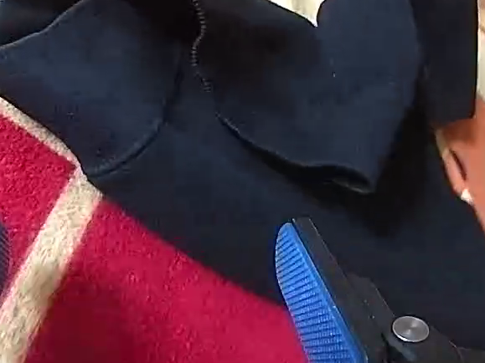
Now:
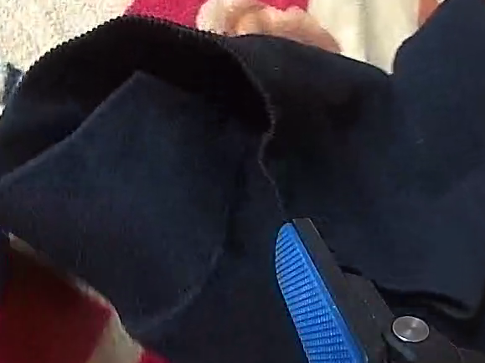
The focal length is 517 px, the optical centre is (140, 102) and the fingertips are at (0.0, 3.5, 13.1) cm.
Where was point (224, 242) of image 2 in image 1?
[163, 115]
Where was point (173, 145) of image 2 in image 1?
[125, 44]
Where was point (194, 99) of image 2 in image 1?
[143, 15]
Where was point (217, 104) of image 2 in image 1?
[161, 23]
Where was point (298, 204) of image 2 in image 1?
[226, 103]
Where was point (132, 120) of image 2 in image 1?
[93, 22]
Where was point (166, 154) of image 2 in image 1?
[119, 49]
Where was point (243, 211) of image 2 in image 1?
[180, 103]
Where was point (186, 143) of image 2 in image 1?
[136, 44]
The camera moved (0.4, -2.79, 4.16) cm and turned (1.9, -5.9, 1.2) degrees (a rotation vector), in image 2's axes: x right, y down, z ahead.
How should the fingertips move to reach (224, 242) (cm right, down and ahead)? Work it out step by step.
Match in image 1: (163, 115)
Lens distortion: small
With the camera's turn undone = (163, 115) rotated by (-1.9, 5.9, -1.2) degrees = (217, 131)
Shift in y = 131 - 242 = -111 px
Pixels from centre = 131 - 102 = 29 px
Depth = (focal length · move down - pixels from centre · move ahead) / shift = (517 · (-2.79) - 29 · 4.16) / (-111) = (-1442.43 - 120.64) / (-111) = -1563.07 / (-111) = 14.1 cm
Right of the camera = (x - centre x) · depth / focal length = (224 - 140) · 14.1 / 517 = 2.3 cm
Down from the camera = (y - centre y) · depth / focal length = (242 - 102) · 14.1 / 517 = 3.8 cm
Offset = (right, down, depth) - fingertips = (2.3, 3.8, 14.1) - (0.0, 3.5, 13.1) = (2.3, 0.3, 1.0) cm
Between the fingers? maybe
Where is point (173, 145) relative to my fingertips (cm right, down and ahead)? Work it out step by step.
Match in image 1: (125, 44)
Lens distortion: small
With the camera's turn undone = (125, 44) rotated by (-1.9, 5.9, -1.2) degrees = (177, 61)
Shift in y = 61 - 145 = -84 px
Pixels from centre = 61 - 102 = -41 px
Depth = (focal length · move down - pixels from centre · move ahead) / shift = (517 · (-2.79) - (-41) · 4.16) / (-84) = (-1442.43 - (-170.56)) / (-84) = -1271.87 / (-84) = 15.1 cm
Right of the camera = (x - centre x) · depth / focal length = (173 - 140) · 15.1 / 517 = 1.0 cm
Down from the camera = (y - centre y) · depth / focal length = (145 - 102) · 15.1 / 517 = 1.3 cm
Offset = (right, down, depth) - fingertips = (1.0, 1.3, 15.1) - (0.0, 3.5, 13.1) = (1.0, -2.2, 2.0) cm
Between the fingers? no
